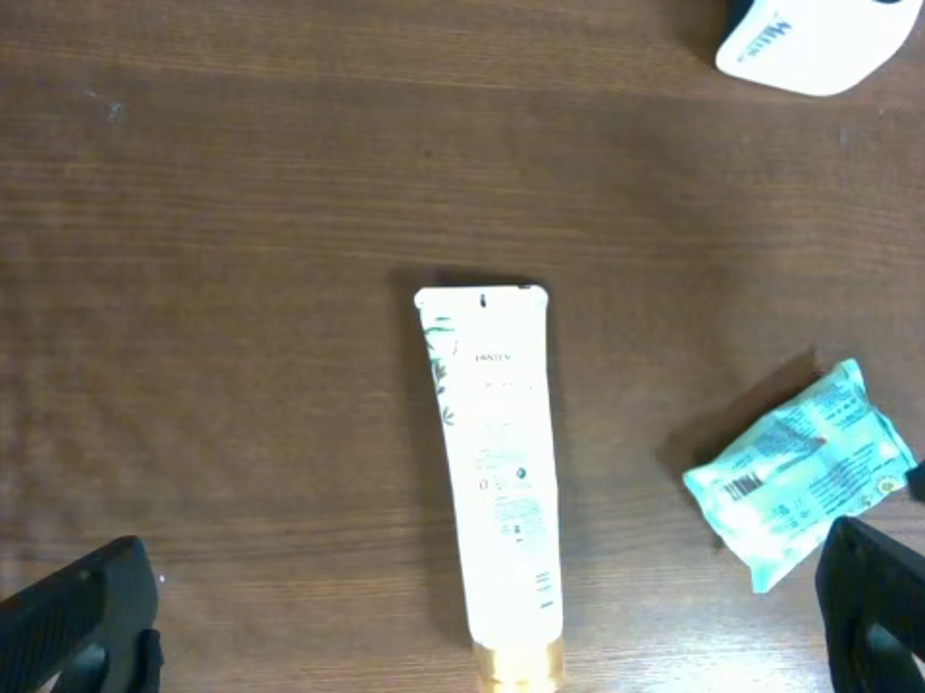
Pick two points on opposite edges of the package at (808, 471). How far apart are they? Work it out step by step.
Physical size ≈ 11.3 cm
Edge pixels: (721, 535), (883, 417)
Size in pixels = √((883 - 721)² + (535 - 417)²) = 200 px
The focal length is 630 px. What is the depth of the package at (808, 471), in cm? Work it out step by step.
Distance = focal length × physical size / size in pixels = 630 × 11.3 / 200 = 35.6 cm
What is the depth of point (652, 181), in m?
0.377
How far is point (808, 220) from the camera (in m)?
0.390
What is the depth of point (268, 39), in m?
0.348
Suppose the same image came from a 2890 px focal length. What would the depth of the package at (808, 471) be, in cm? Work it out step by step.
Distance = focal length × physical size / size in pixels = 2890 × 11.3 / 200 = 163.3 cm
